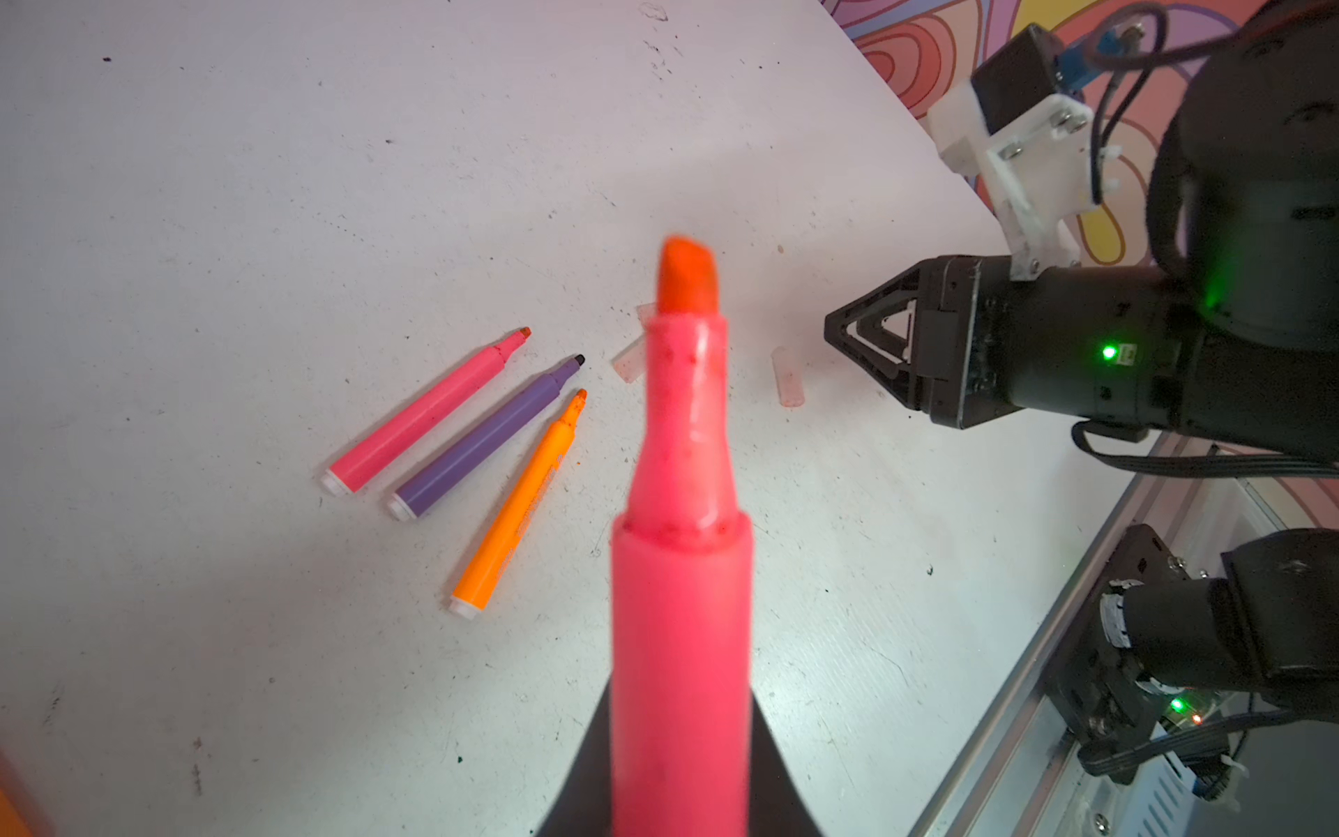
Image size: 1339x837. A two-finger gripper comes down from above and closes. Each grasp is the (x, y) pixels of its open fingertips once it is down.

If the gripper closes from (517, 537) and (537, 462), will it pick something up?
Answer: No

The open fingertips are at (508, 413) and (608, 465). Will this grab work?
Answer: No

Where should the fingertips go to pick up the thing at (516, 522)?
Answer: [[499, 474], [561, 508]]

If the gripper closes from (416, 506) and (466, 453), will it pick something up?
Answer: No

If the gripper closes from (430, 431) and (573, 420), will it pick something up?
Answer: No

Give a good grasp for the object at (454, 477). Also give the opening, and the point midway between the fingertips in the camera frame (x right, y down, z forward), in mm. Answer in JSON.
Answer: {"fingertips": [[471, 419], [508, 459]], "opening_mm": 28, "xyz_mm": [-98, 15, 248]}

